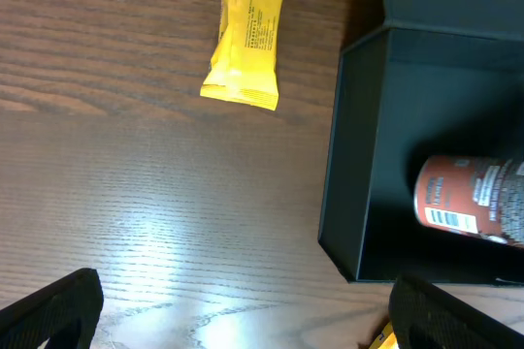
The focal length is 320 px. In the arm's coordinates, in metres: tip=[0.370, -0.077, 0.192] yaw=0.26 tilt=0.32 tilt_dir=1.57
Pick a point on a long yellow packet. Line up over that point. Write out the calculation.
Long yellow packet: at (240, 81)
Spot straight below the gripper: (224, 180)
Offset right in the image ≈ 0.011 m
Offset up in the image ≈ 0.086 m
Image right, in the arm's axes = (cos(yaw), sin(yaw)) = (cos(0.26), sin(0.26)) = (0.966, 0.257)
Image up, in the arm's axes = (-sin(yaw), cos(yaw)) = (-0.257, 0.966)
Move = offset right · image right + offset up · image up = 0.011 · (0.966, 0.257) + 0.086 · (-0.257, 0.966) = (-0.011, 0.086) m
Target = tip + move = (0.370, -0.077) + (-0.011, 0.086) = (0.359, 0.009) m
Distance to move = √((-0.011)² + 0.086²) = 0.087 m
Lined up to begin with (within 0.02 m)? 0.087 ≥ 0.02, so no
